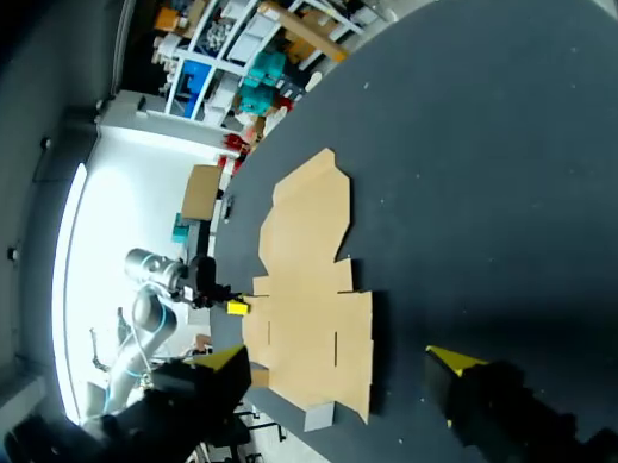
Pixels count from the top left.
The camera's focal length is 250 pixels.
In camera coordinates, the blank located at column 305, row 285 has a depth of 0.358 m.
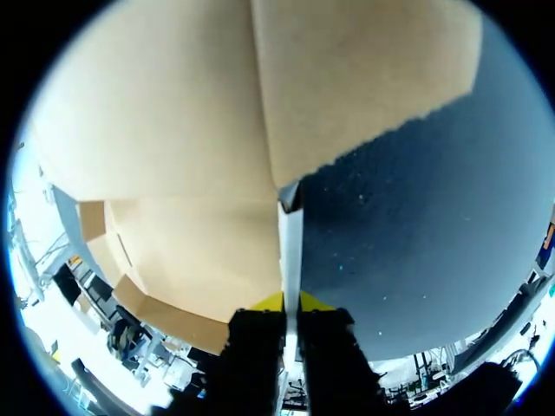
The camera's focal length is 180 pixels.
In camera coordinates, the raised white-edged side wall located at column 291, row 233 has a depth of 0.066 m.
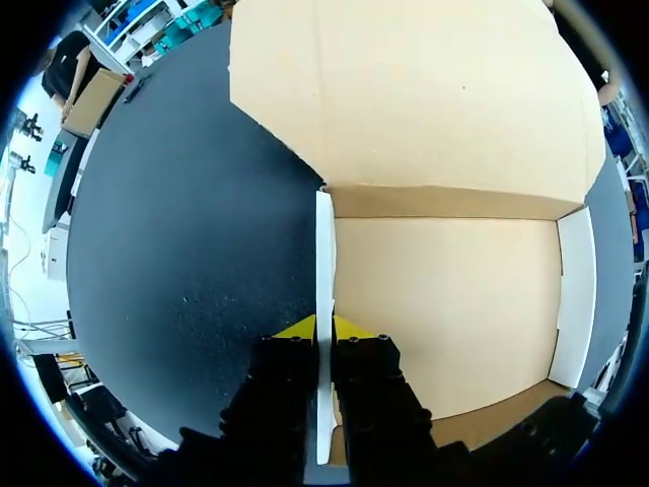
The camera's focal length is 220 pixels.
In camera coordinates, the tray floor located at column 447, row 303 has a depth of 0.105 m.
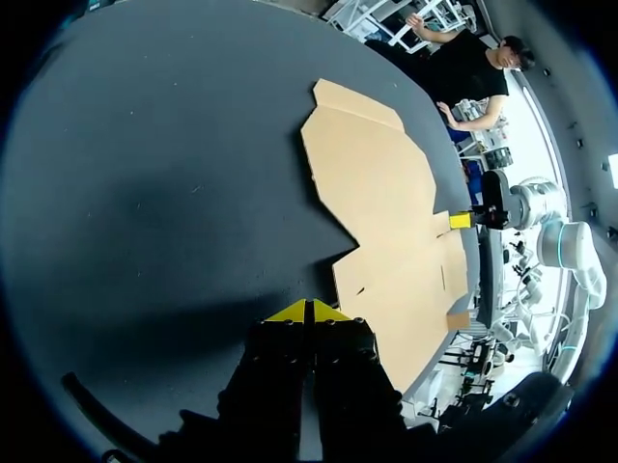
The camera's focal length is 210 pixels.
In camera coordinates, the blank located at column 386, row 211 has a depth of 0.201 m.
